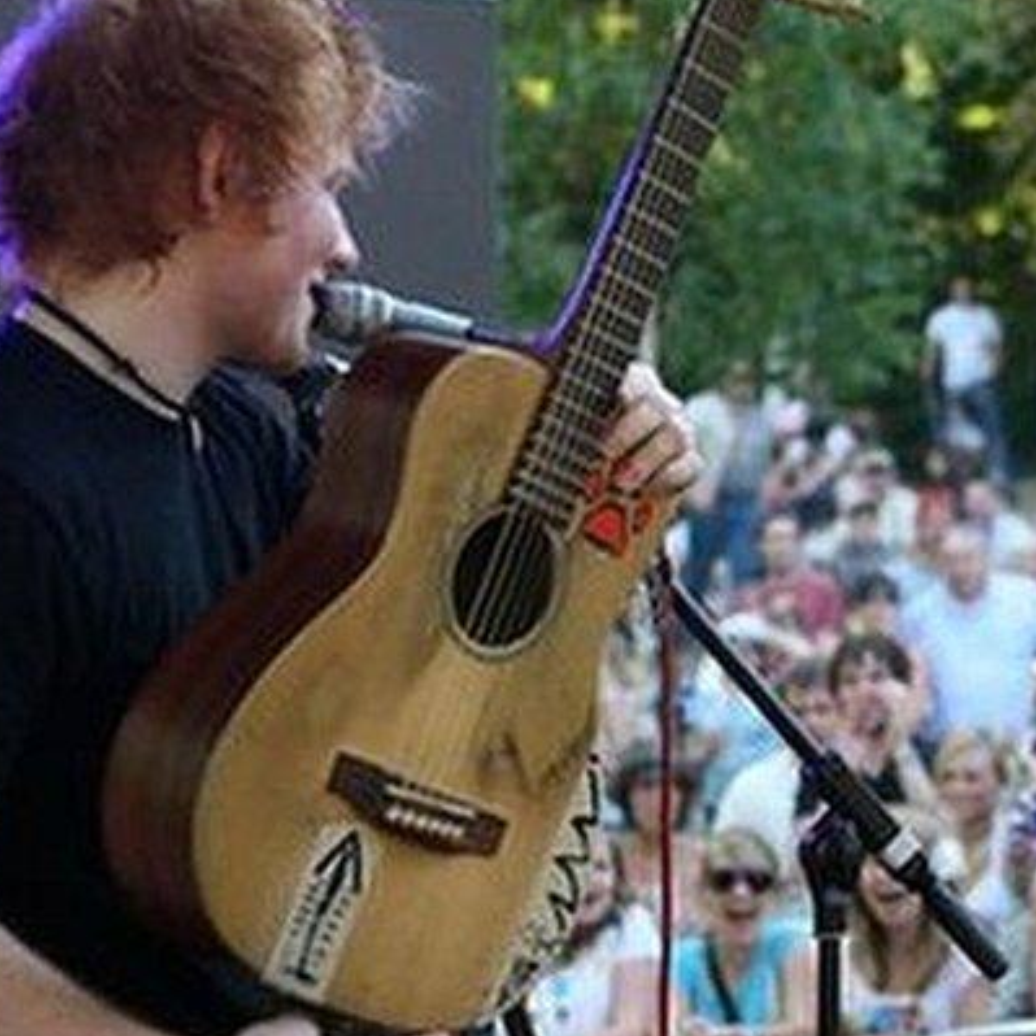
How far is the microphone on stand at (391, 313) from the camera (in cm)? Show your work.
Edges: (314, 329), (484, 329)
Actual span ~ 15.1 cm
Span in pixels = 484 - 314 = 170 px
Focal length ~ 5230 px
Distance from the camera = focal length * actual span / span in pixels = 5230 * 15.1 / 170 = 464.5 cm
